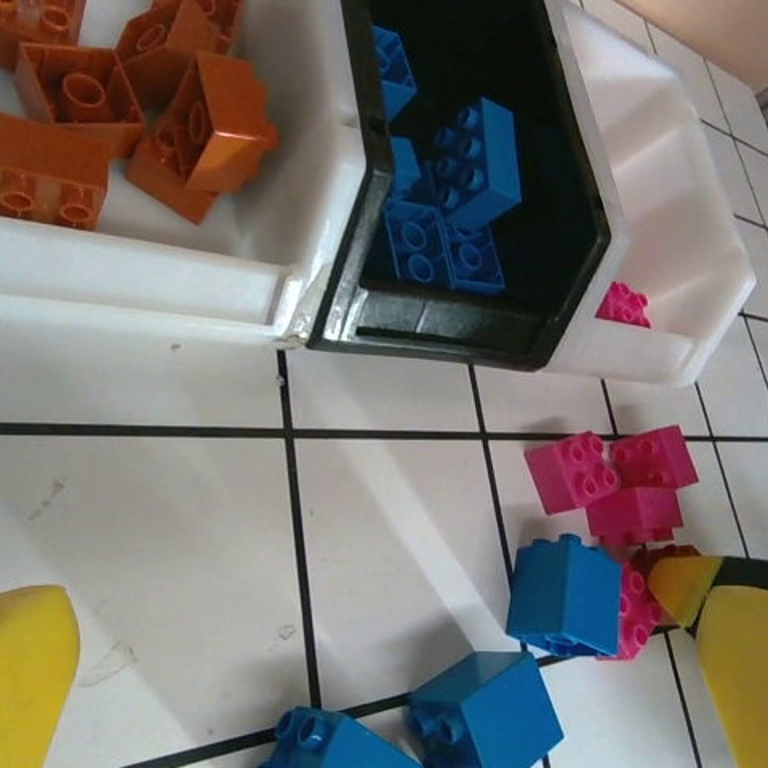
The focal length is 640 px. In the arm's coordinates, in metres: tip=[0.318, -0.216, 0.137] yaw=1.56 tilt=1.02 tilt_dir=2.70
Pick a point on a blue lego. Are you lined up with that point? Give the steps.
Blue lego: at (484, 716)
Going straight down, the gripper lands at: (145, 645)
Offset right in the picture: about 0.105 m
Offset up in the picture: about -0.020 m
Picture right, in the arm's axes = (cos(yaw), sin(yaw)) = (cos(1.56), sin(1.56)) = (0.011, 1.000)
Picture up, in the arm's axes = (-sin(yaw), cos(yaw)) = (-1.000, 0.011)
Move = offset right * picture right + offset up * picture up = 0.105 * (0.011, 1.000) + (-0.020) * (-1.000, 0.011) = (0.021, 0.105) m
New position = tip + move = (0.318, -0.216) + (0.021, 0.105) = (0.339, -0.111) m
Length of the move = sqrt(0.021^2 + 0.105^2) = 0.107 m
Lined up (within 0.02 m)? 0.107 >= 0.02, so no
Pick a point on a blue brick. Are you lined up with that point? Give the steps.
Blue brick: at (477, 176)
Going straight down, the gripper lands at: (145, 645)
Offset right in the picture: about 0.093 m
Offset up in the picture: about 0.185 m
Picture right, in the arm's axes = (cos(yaw), sin(yaw)) = (cos(1.56), sin(1.56)) = (0.011, 1.000)
Picture up, in the arm's axes = (-sin(yaw), cos(yaw)) = (-1.000, 0.011)
Move = offset right * picture right + offset up * picture up = 0.093 * (0.011, 1.000) + 0.185 * (-1.000, 0.011) = (-0.184, 0.095) m
New position = tip + move = (0.318, -0.216) + (-0.184, 0.095) = (0.134, -0.121) m
Length of the move = sqrt((-0.184)^2 + 0.095^2) = 0.207 m
Lined up (within 0.02 m)? 0.207 >= 0.02, so no
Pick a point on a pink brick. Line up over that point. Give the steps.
Pink brick: at (573, 476)
Going straight down, the gripper lands at: (145, 645)
Offset right in the picture: about 0.175 m
Offset up in the picture: about 0.077 m
Picture right, in the arm's axes = (cos(yaw), sin(yaw)) = (cos(1.56), sin(1.56)) = (0.011, 1.000)
Picture up, in the arm's axes = (-sin(yaw), cos(yaw)) = (-1.000, 0.011)
Move = offset right * picture right + offset up * picture up = 0.175 * (0.011, 1.000) + 0.077 * (-1.000, 0.011) = (-0.075, 0.176) m
New position = tip + move = (0.318, -0.216) + (-0.075, 0.176) = (0.243, -0.040) m
Length of the move = sqrt((-0.075)^2 + 0.176^2) = 0.191 m
Lined up before the move (within 0.02 m)? 0.191 >= 0.02, so no
